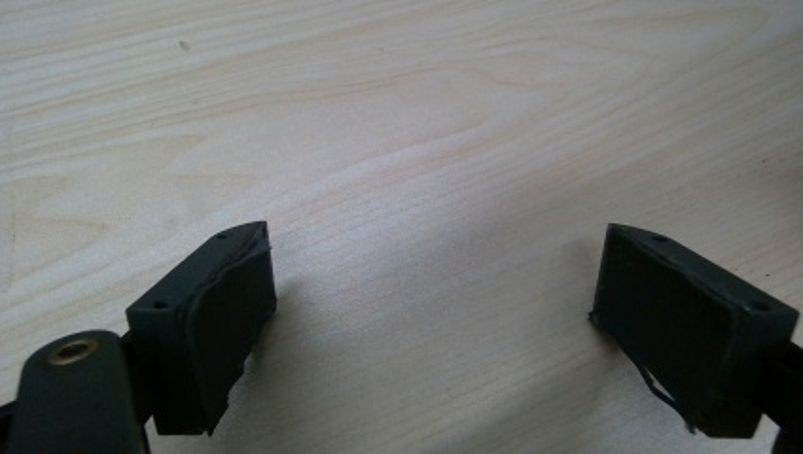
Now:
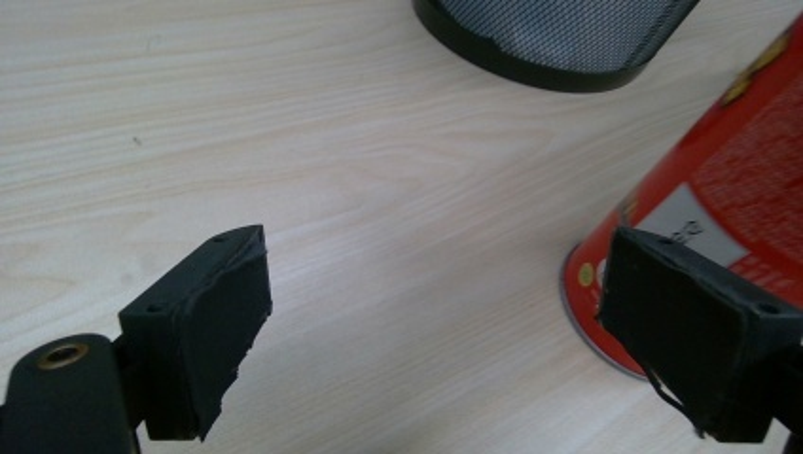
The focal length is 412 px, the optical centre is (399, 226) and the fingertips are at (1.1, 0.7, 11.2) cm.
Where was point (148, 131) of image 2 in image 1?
[198, 33]
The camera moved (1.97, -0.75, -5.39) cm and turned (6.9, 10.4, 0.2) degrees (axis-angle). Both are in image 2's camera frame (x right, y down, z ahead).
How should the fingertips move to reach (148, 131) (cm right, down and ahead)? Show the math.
In image 1: (198, 33)
Lens distortion: small
With the camera's turn undone = (198, 33) rotated by (-6.9, -10.4, -0.2) degrees = (108, 74)
Shift in y = 74 − 131 = -57 px
Pixels from centre = 74 − 226 = -152 px
Depth = (focal length × move down − pixels from centre × move ahead) / shift = (412 × (-0.75) − (-152) × (-5.39)) / (-57) = (-309 − 819.28) / (-57) = -1128.28 / (-57) = 19.8 cm
Right of the camera = (x − centre x) × depth / focal length = (148 − 399) × 19.8 / 412 = -12.1 cm
Down from the camera = (y − centre y) × depth / focal length = (131 − 226) × 19.8 / 412 = -4.6 cm
Offset = (right, down, depth) − fingertips = (-12.1, -4.6, 19.8) − (1.1, 0.7, 11.2) = (-13.2, -5.3, 8.6) cm
Would closing now pinch that exact spot? no
